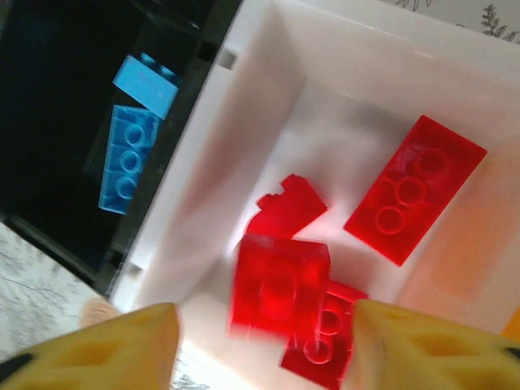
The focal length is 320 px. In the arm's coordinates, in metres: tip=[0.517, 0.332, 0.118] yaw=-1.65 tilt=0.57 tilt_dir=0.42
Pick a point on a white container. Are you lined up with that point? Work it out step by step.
White container: at (211, 171)
Where the gripper would land: (312, 265)
Offset right in the image ≈ -0.030 m
Offset up in the image ≈ 0.048 m
Image right, in the arm's axes = (cos(yaw), sin(yaw)) = (cos(-1.65), sin(-1.65)) = (-0.079, -0.997)
Image up, in the arm's axes = (-sin(yaw), cos(yaw)) = (0.997, -0.079)
Move = offset right × image right + offset up × image up = -0.030 × (-0.079, -0.997) + 0.048 × (0.997, -0.079) = (0.050, 0.026) m
Goal = tip + move = (0.517, 0.332) + (0.050, 0.026) = (0.567, 0.358) m
Distance to move = √(0.050² + 0.026²) = 0.056 m
Lined up (within 0.02 m)? 0.056 ≥ 0.02, so no
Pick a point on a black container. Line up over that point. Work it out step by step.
Black container: at (57, 97)
Where the gripper would land: (312, 265)
Offset right in the image ≈ -0.143 m
Offset up in the image ≈ 0.101 m
Image right, in the arm's axes = (cos(yaw), sin(yaw)) = (cos(-1.65), sin(-1.65)) = (-0.079, -0.997)
Image up, in the arm's axes = (-sin(yaw), cos(yaw)) = (0.997, -0.079)
Move = offset right × image right + offset up × image up = -0.143 × (-0.079, -0.997) + 0.101 × (0.997, -0.079) = (0.112, 0.135) m
Goal = tip + move = (0.517, 0.332) + (0.112, 0.135) = (0.629, 0.467) m
Distance to move = √(0.112² + 0.135²) = 0.175 m
Lined up before the move (within 0.02 m)? 0.175 ≥ 0.02, so no
